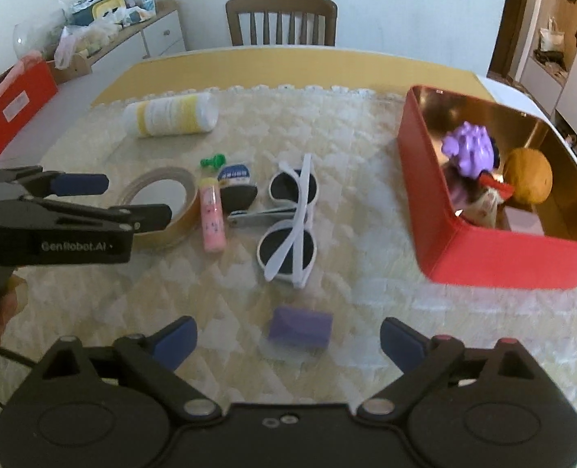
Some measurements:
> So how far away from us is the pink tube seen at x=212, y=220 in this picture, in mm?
218mm
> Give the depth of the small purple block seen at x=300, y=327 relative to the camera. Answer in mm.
171mm
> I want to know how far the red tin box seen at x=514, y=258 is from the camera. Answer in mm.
160mm
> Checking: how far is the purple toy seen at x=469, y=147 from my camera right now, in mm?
221mm
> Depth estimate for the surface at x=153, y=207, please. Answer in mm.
185mm
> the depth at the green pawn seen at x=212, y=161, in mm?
275mm
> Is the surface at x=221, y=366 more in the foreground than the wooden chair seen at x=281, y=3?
yes
